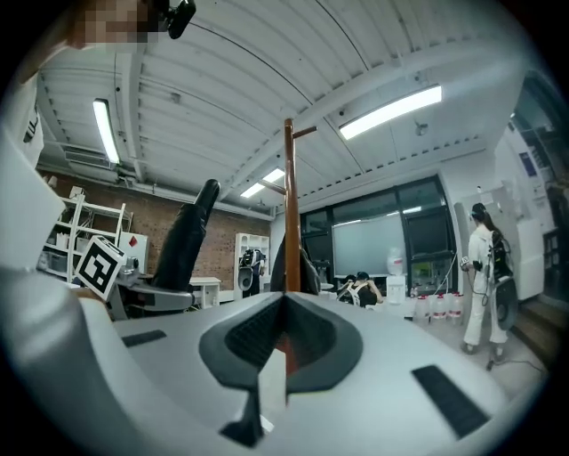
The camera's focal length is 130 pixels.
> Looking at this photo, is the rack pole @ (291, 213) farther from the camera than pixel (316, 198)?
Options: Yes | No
No
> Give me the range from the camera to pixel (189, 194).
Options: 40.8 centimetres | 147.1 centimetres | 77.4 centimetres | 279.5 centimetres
279.5 centimetres
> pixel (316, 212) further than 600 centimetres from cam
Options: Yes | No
No
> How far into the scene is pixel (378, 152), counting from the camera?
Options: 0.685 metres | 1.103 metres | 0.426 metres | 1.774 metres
1.774 metres
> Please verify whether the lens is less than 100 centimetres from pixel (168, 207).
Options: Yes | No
No
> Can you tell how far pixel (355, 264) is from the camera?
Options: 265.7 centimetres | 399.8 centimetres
265.7 centimetres
